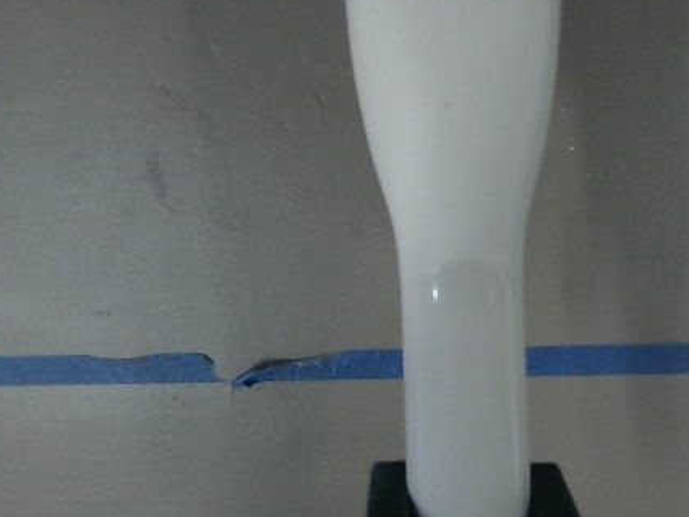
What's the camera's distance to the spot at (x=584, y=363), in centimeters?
Roughly 21cm from the viewpoint.

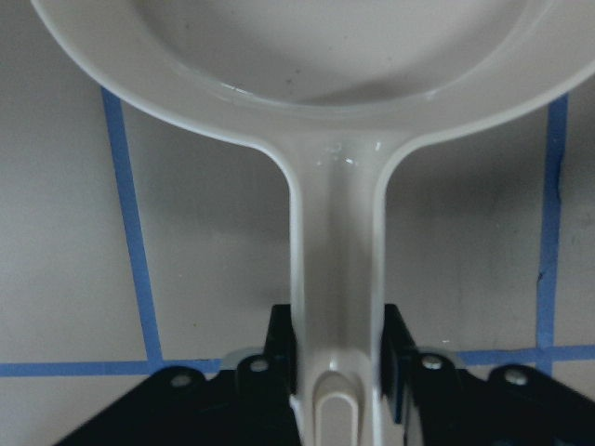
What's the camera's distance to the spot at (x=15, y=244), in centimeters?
Roughly 25cm from the viewpoint.

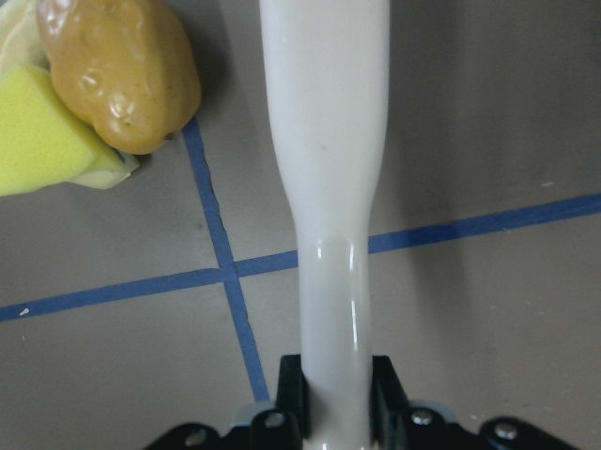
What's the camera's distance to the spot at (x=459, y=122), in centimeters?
Roughly 22cm from the viewpoint.

